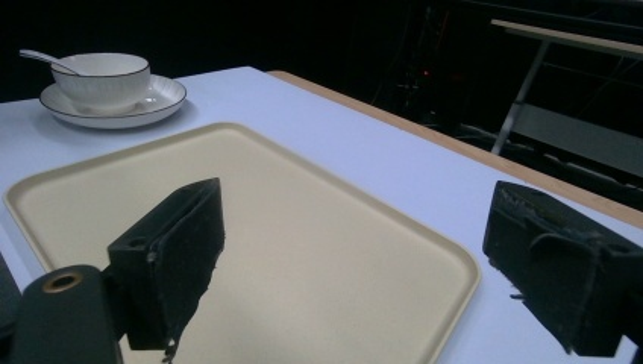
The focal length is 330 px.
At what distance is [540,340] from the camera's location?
0.250m

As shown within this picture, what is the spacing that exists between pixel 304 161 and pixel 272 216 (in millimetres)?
100

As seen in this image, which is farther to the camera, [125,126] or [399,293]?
[125,126]

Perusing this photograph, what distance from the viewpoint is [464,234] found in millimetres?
345

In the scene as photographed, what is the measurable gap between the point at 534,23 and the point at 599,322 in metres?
1.381

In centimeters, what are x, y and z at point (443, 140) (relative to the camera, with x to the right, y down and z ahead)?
(21.2, -7.1, 56.9)

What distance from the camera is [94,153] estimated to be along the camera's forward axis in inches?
15.19

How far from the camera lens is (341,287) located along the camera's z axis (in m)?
0.269

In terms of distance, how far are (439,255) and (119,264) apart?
29.4 cm

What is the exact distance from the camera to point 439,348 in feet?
0.735

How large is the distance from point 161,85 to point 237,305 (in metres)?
0.414

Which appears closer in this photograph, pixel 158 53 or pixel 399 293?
pixel 399 293

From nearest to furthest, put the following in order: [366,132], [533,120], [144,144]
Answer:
[144,144] < [366,132] < [533,120]

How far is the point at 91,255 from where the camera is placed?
0.867 ft

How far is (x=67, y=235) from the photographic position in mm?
278

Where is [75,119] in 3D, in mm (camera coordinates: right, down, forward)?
(-308, -78, 410)

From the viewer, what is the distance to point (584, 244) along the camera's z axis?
6.1 cm

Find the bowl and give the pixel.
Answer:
[102,75]
